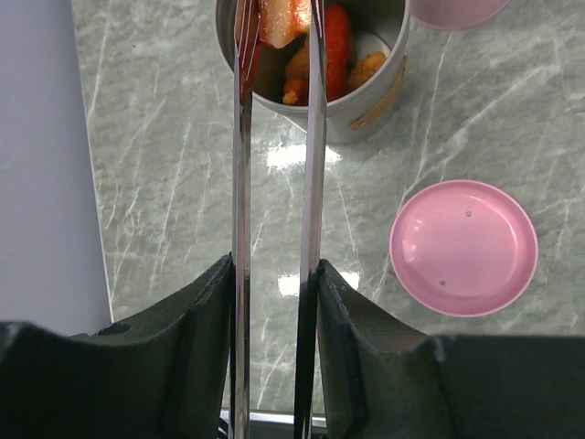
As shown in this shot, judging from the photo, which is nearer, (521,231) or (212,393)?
(212,393)

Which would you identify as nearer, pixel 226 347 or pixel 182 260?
pixel 226 347

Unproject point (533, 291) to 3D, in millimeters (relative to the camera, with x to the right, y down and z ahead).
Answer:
(210, 60, 308)

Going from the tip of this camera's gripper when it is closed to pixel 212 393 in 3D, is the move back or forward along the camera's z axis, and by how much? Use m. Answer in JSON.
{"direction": "back", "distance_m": 0.046}

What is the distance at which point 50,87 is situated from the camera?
1.309ft

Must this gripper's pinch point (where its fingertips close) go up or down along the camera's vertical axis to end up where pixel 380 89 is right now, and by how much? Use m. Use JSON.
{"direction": "up", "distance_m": 0.092}

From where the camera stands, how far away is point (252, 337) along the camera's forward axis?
38.2cm

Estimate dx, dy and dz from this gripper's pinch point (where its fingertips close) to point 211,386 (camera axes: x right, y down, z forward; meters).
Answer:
(-0.017, 0.029, -0.048)

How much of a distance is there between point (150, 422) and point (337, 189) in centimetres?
29.5

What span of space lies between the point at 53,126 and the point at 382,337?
455mm

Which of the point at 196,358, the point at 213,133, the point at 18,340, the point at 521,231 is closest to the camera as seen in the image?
the point at 18,340

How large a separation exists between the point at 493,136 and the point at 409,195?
0.085 metres

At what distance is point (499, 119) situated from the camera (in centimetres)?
30.3

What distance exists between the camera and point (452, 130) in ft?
1.026

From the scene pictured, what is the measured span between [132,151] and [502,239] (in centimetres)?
38.0

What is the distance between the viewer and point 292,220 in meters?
0.358

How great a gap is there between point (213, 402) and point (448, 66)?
12.63 inches

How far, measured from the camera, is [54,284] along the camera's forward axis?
39.4 cm

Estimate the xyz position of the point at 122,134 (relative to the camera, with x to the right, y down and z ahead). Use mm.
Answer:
(-191, -98, 401)

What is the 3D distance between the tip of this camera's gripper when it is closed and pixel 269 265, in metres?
0.222

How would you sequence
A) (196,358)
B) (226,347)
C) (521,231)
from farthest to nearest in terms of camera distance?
(521,231), (226,347), (196,358)

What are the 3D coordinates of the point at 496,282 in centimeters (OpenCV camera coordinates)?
(17.2, 5.0, 29.7)

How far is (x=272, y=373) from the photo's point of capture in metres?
0.379

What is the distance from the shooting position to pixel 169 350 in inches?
2.64

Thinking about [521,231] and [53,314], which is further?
[53,314]

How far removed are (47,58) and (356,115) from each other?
0.380 meters

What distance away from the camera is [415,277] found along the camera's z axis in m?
0.314
